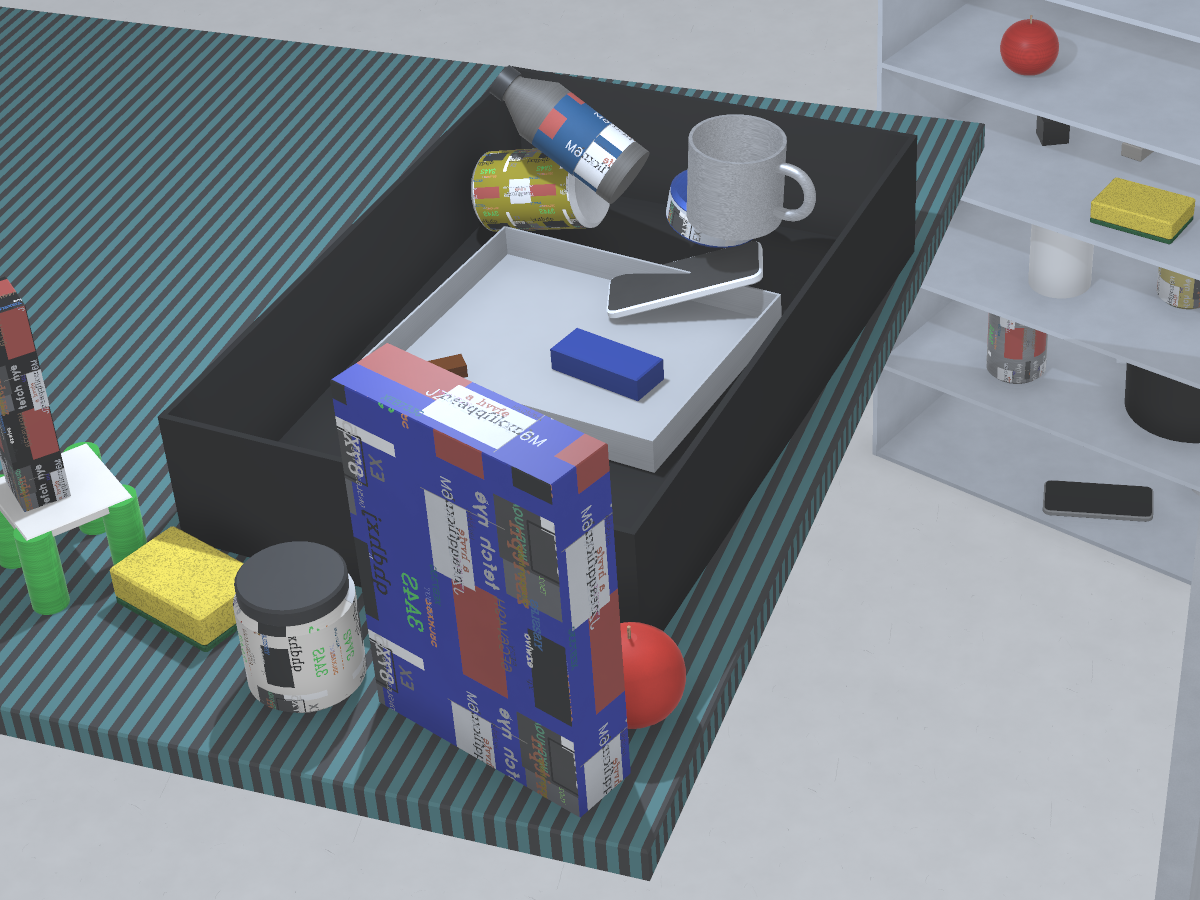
- Who's farther from the camera here, the phone near [686, 286] or point [1039, 539]?
- Point [1039, 539]
- I want to know how far the can near [531, 193] is from the camera. Report lengths in meters. Roughly is fine.
- 2.1 m
- Depth of point [271, 610] from the viewer? Report lengths in meters. Roughly is fine.
- 1.7 m
- Distance from camera: which is greater, point [220, 633] or the tray near [570, 293]?
- The tray near [570, 293]
- From this vantage point, how far off is the bottle near [571, 133]? Report lengths in meters. Roughly is fine.
- 2.1 m
- Where along the depth axis is point [1118, 171], counting from the camera? Report lengths in meters. Roughly is fine.
- 3.0 m
